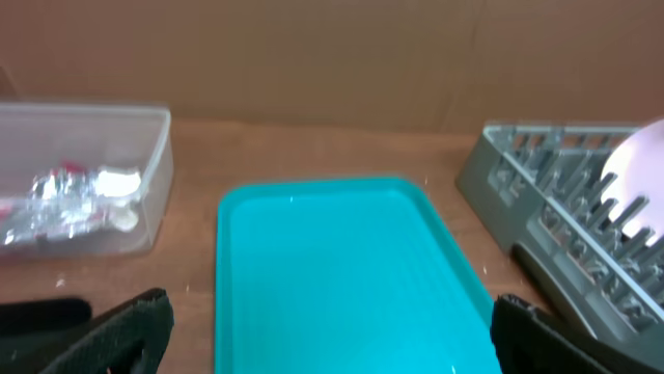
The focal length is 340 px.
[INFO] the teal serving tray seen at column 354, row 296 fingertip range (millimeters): 302
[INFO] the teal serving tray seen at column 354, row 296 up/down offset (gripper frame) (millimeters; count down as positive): 207
